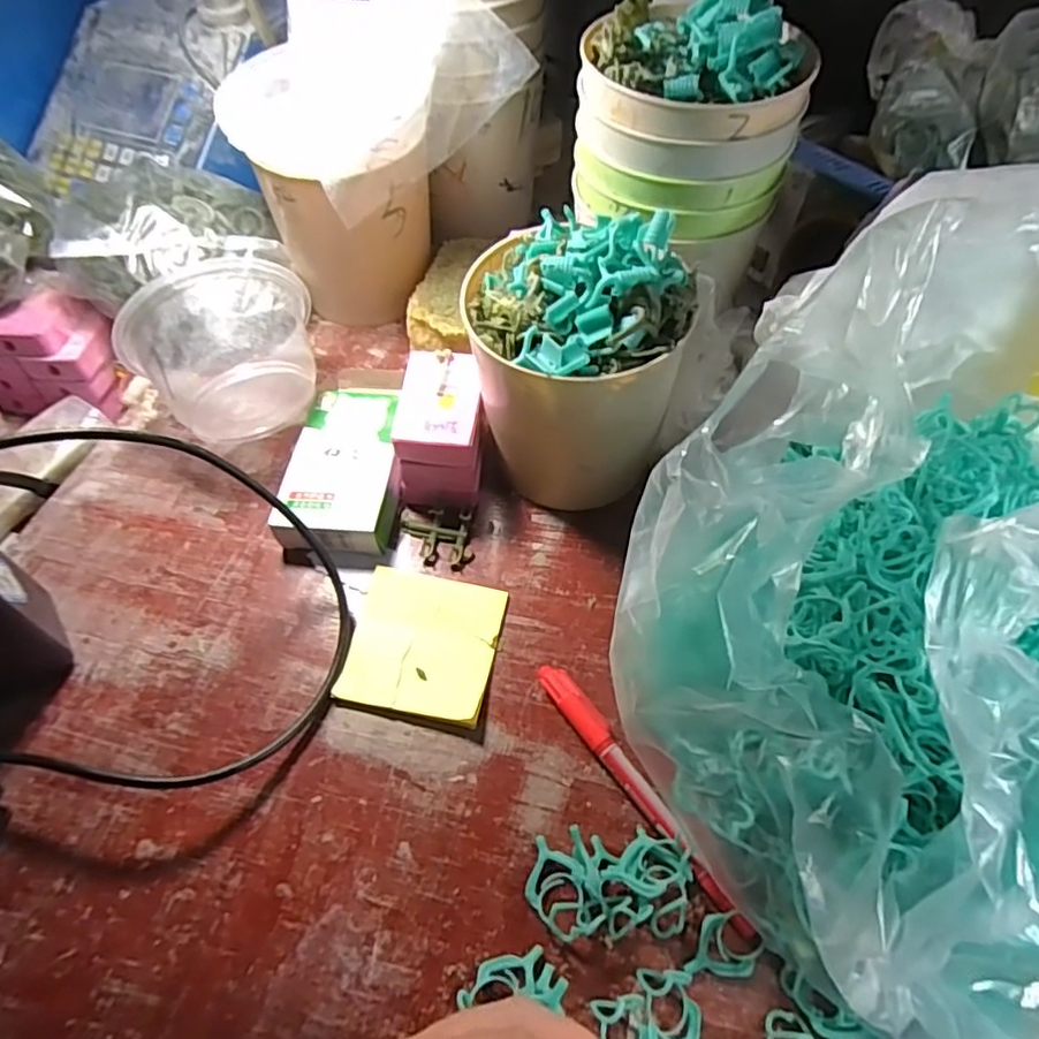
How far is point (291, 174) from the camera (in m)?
0.408
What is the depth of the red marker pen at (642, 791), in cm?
31.3
